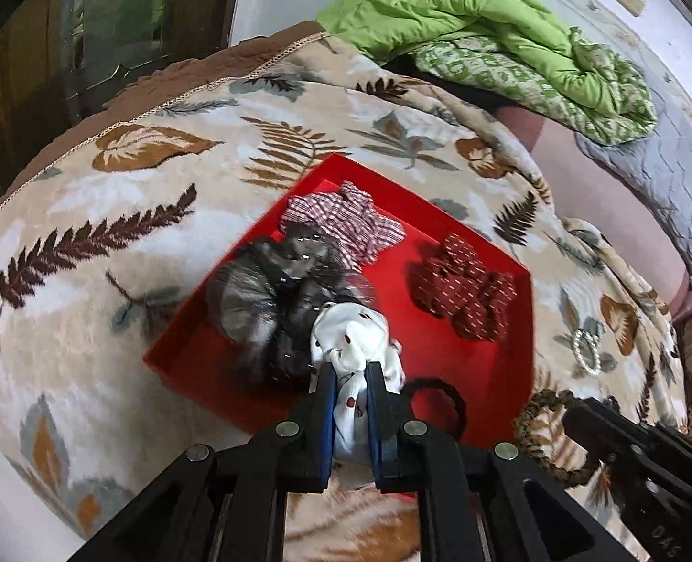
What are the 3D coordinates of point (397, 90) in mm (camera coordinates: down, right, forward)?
(-322, 85, 413)

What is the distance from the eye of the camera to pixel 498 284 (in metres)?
0.23

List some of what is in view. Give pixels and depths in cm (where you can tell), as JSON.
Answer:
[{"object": "grey scrunchie", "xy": [268, 301], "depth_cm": 14.9}, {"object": "checked scrunchie", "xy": [348, 219], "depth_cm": 22.0}, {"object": "dark red dotted scrunchie", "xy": [468, 287], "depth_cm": 21.7}, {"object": "black hair tie", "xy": [440, 397]}, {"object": "red tray", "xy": [454, 225], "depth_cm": 26.3}, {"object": "white spotted scrunchie", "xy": [353, 344], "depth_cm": 11.6}]

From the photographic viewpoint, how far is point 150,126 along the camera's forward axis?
0.27 m

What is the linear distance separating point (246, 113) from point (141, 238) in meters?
0.24

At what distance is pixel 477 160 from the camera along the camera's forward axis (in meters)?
0.46

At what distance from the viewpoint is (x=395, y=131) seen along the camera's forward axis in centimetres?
41.7

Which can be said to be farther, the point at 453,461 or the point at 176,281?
the point at 176,281

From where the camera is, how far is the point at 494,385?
20.7 cm

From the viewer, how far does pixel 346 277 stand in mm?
163

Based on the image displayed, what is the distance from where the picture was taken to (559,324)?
284mm

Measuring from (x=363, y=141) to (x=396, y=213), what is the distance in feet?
0.52

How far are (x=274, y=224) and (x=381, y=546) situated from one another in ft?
0.76

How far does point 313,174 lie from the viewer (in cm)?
24.2

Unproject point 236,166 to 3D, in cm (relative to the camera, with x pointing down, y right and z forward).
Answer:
(-11.6, -10.9, 26.4)

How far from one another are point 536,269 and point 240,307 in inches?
14.14

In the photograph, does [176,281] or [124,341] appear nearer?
[124,341]

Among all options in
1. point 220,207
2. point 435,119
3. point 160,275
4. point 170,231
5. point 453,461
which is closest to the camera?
point 453,461
